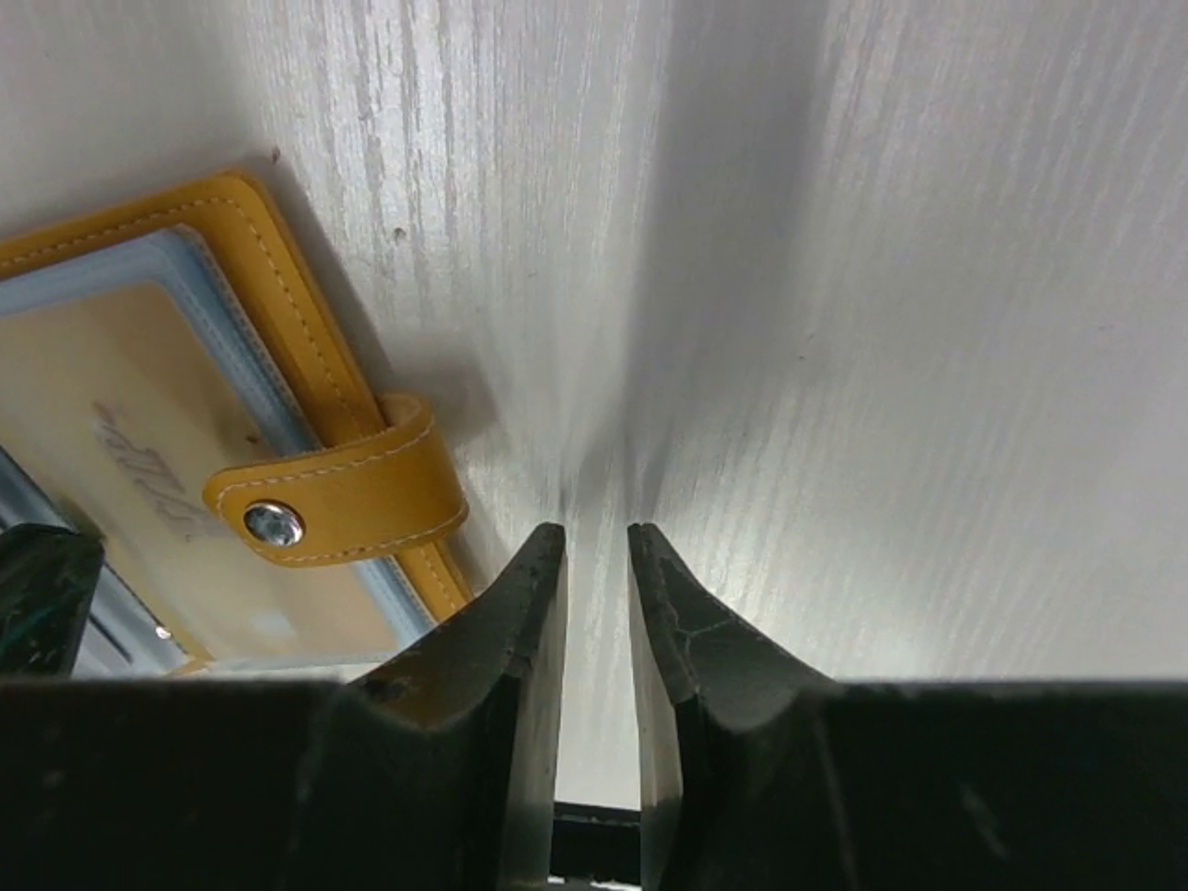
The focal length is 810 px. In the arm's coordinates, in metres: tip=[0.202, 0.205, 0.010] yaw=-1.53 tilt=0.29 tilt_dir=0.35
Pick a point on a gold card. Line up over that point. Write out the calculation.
Gold card: pixel (84, 375)
Spot straight below the gripper: (597, 519)
Offset right in the picture ≈ -0.087 m
Offset up in the picture ≈ 0.032 m
Picture right, in the arm's axes = (cos(yaw), sin(yaw)) = (cos(-1.53), sin(-1.53)) = (0.041, -0.999)
Picture up, in the arm's axes = (-sin(yaw), cos(yaw)) = (0.999, 0.041)
Move = offset right * picture right + offset up * picture up = -0.087 * (0.041, -0.999) + 0.032 * (0.999, 0.041) = (0.028, 0.088) m
Target = tip + move = (0.202, 0.205) + (0.028, 0.088) = (0.230, 0.293) m
Distance to move = sqrt(0.028^2 + 0.088^2) = 0.092 m
Lined up before the move (within 0.02 m)? 0.092 >= 0.02, so no
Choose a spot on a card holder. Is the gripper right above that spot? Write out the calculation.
Card holder: pixel (368, 487)
Spot straight below the gripper: (597, 519)
Offset right in the picture ≈ -0.034 m
Offset up in the picture ≈ 0.022 m
Picture right, in the arm's axes = (cos(yaw), sin(yaw)) = (cos(-1.53), sin(-1.53)) = (0.041, -0.999)
Picture up, in the arm's axes = (-sin(yaw), cos(yaw)) = (0.999, 0.041)
Move = offset right * picture right + offset up * picture up = -0.034 * (0.041, -0.999) + 0.022 * (0.999, 0.041) = (0.021, 0.035) m
Target = tip + move = (0.202, 0.205) + (0.021, 0.035) = (0.223, 0.240) m
Distance to move = sqrt(0.021^2 + 0.035^2) = 0.041 m
Lined up (within 0.02 m)? 0.041 >= 0.02, so no
